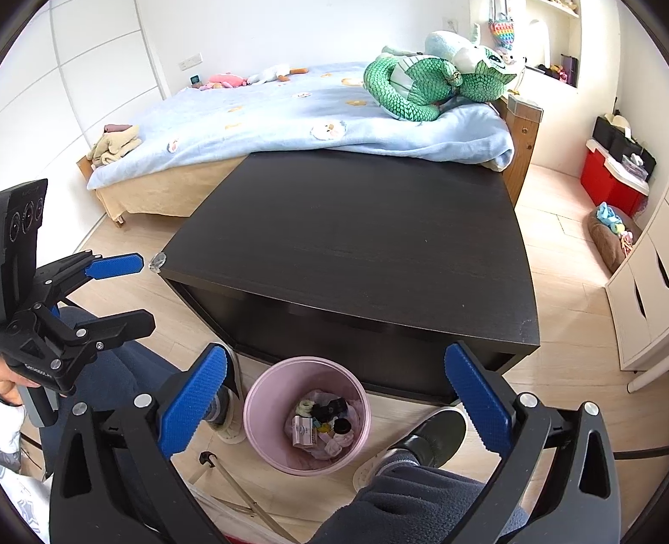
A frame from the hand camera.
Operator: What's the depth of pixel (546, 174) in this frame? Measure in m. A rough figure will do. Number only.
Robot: 1.09
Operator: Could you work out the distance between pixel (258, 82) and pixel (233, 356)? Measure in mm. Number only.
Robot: 1554
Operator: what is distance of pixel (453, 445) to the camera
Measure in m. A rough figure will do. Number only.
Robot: 0.43
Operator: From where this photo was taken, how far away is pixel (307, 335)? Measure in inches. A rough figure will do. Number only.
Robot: 17
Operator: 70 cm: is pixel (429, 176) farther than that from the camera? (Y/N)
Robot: N
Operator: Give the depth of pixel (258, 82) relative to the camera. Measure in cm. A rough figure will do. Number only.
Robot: 129
